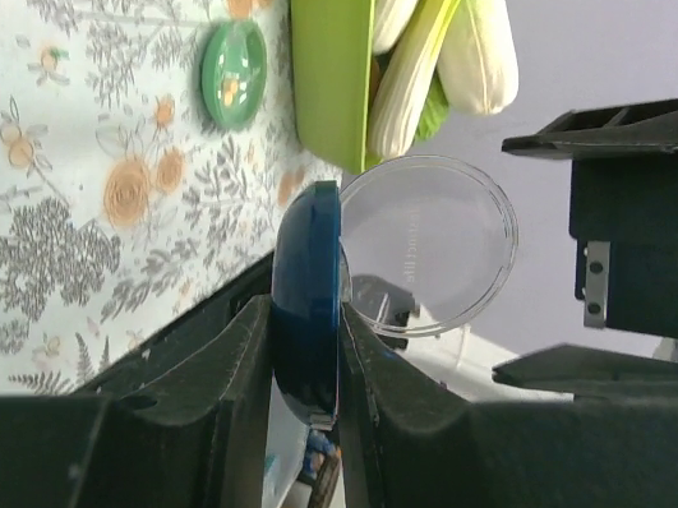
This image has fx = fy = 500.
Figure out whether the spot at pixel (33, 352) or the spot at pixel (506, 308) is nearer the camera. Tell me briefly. The spot at pixel (33, 352), I think.
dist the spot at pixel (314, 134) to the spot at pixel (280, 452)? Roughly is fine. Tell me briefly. Just about 0.54 meters.
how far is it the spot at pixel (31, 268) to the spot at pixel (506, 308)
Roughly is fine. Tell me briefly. Straight line: 0.70 meters.
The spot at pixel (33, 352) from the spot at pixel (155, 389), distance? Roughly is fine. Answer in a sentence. I'd say 0.20 meters.
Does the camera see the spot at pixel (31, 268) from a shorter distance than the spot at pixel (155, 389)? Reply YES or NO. NO.
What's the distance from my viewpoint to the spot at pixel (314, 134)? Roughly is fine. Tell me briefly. Somewhere near 0.50 meters.
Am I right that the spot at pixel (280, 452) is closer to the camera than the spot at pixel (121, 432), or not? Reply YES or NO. NO.
